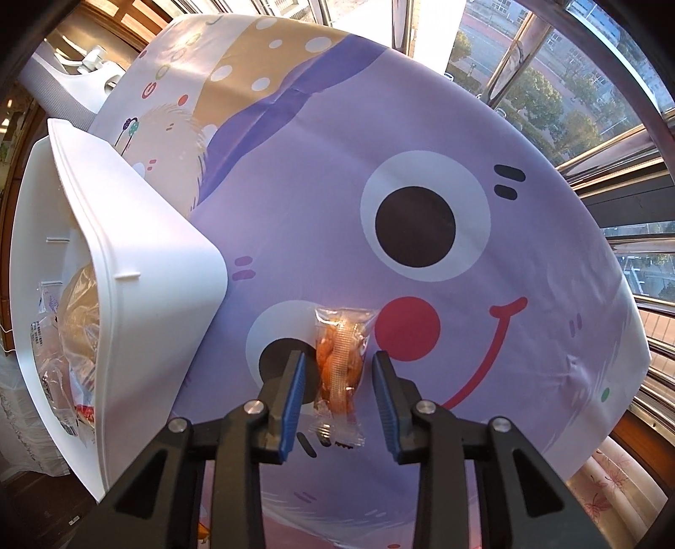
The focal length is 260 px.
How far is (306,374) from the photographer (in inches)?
5.30

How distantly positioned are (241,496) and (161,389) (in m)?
0.10

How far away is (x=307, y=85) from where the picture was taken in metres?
0.12

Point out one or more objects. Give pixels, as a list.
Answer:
- white chair (75, 80)

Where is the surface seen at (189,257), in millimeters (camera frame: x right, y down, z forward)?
(-63, -14, 96)

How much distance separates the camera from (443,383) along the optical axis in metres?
0.12

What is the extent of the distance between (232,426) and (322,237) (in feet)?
0.31

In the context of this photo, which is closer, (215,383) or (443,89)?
(443,89)

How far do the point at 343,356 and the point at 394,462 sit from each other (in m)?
0.09

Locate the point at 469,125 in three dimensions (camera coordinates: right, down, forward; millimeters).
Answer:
(71, -90, 106)

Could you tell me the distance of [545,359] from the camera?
0.11 meters

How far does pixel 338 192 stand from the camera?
0.12 metres

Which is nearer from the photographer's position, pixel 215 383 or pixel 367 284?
pixel 367 284

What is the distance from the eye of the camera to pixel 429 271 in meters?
0.12

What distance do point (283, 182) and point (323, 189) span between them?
0.89 inches

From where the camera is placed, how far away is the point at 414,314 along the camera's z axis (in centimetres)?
12.3

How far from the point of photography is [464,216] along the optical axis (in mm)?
114

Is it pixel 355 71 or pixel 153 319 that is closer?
pixel 153 319
